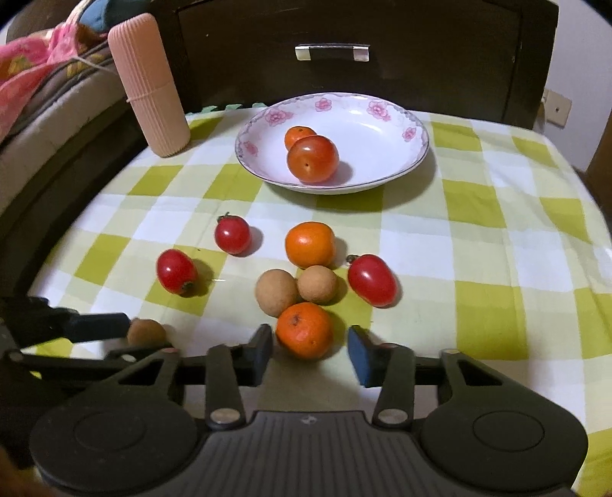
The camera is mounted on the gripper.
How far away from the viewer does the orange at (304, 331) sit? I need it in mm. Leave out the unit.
149
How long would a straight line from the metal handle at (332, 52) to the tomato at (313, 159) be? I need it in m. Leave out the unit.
0.18
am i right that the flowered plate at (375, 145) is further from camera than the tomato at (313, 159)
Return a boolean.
true
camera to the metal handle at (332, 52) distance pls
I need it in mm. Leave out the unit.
270
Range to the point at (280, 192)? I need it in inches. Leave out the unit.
10
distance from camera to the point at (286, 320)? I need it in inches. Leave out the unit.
6
